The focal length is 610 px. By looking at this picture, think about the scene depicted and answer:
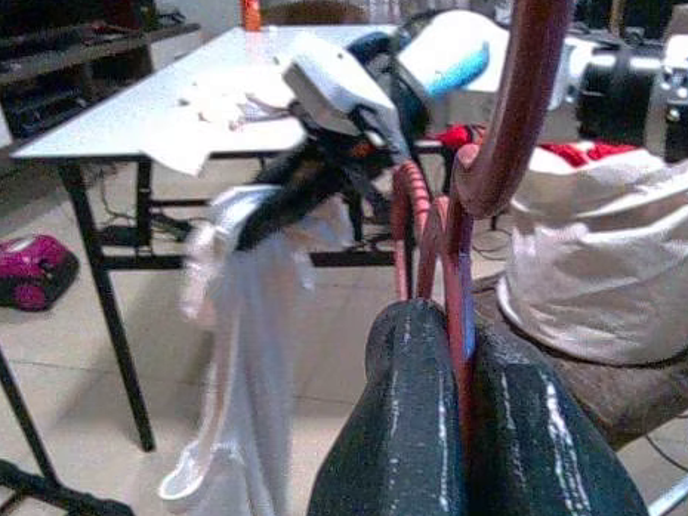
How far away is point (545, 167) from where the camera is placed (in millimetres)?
828

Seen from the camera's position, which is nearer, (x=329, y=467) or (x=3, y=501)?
(x=329, y=467)

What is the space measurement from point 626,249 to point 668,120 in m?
0.53

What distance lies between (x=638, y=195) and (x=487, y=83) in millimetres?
556

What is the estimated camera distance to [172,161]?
3.265 feet

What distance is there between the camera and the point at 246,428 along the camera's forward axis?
0.49 m

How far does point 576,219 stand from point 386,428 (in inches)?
32.32

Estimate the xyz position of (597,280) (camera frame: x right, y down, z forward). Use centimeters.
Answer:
(35.9, 3.1, 82.3)

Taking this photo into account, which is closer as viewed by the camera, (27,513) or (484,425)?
(484,425)

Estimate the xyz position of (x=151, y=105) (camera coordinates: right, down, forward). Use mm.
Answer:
(-386, -306, 1256)

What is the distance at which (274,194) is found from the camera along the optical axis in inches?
14.87

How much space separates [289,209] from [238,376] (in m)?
0.16

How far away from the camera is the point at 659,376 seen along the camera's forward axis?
0.84 metres

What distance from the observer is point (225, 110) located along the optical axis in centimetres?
109.6

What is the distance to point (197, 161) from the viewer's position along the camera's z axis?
0.99 m

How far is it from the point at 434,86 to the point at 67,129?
0.99 meters

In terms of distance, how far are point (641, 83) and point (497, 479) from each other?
31.5 centimetres

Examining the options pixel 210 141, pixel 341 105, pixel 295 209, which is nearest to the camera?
pixel 341 105

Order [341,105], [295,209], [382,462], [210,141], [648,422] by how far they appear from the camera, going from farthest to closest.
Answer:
[210,141]
[648,422]
[295,209]
[341,105]
[382,462]

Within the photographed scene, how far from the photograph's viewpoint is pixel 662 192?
29.97 inches

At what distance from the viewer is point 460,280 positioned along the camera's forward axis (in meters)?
0.09

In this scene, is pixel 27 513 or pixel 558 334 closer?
pixel 558 334

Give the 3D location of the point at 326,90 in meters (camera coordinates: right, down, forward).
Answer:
(-0.008, -0.083, 0.305)
